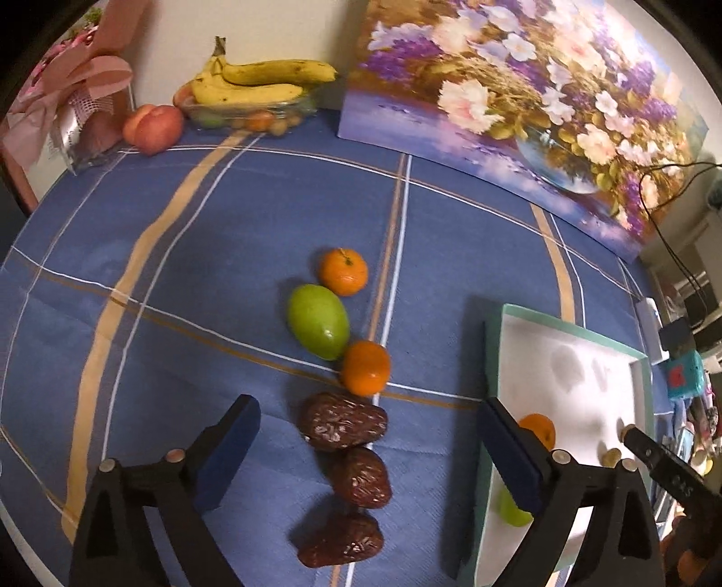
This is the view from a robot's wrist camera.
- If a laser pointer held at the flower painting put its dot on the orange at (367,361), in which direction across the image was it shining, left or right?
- left
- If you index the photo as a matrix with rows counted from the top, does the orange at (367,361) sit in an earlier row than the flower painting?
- no
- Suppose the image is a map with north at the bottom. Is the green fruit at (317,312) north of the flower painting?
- yes
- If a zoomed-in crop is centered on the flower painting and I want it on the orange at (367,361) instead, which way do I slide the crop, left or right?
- left
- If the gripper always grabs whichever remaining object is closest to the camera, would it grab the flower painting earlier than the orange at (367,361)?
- no
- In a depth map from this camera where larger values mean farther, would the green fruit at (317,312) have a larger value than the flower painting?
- no
